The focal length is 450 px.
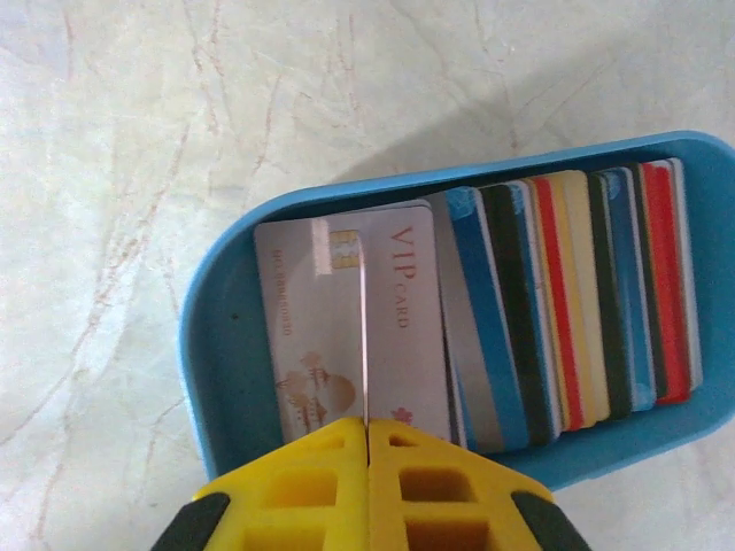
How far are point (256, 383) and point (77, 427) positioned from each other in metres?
0.056

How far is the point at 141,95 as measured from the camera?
0.135m

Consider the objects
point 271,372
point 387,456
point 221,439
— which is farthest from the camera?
point 271,372

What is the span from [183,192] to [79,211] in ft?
0.098

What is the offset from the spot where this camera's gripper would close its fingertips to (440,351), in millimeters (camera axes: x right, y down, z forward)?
(23, -12, 47)

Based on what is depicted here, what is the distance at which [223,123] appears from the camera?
142 mm

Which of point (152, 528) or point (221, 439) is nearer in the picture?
point (221, 439)

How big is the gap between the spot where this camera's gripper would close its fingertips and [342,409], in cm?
5.2

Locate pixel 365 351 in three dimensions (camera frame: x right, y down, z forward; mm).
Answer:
(1, 23, 138)

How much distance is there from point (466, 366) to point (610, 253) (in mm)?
62

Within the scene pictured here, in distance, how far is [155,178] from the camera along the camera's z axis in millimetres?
138

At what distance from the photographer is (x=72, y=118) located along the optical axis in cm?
13.1

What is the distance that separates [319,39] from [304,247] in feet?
0.232

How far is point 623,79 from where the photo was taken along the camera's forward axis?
7.21 inches

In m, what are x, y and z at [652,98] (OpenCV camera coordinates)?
(0.122, -0.075, 0.188)

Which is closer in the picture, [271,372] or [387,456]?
[387,456]

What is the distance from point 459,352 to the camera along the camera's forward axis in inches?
5.59

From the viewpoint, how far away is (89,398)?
0.138m

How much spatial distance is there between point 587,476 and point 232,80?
0.167m

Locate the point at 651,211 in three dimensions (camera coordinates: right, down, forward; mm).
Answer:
(99, -22, 152)

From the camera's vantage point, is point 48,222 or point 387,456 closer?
point 387,456

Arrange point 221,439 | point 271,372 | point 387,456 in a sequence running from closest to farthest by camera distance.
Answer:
point 387,456 < point 221,439 < point 271,372

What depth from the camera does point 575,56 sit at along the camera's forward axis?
176 millimetres

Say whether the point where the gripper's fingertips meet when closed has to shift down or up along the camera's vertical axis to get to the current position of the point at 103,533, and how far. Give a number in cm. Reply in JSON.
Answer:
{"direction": "down", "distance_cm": 4.7}

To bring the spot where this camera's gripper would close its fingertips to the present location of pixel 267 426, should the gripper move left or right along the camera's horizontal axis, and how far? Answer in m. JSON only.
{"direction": "left", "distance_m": 0.032}

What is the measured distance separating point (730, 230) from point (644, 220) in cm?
3.4

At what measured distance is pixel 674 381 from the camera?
162 millimetres
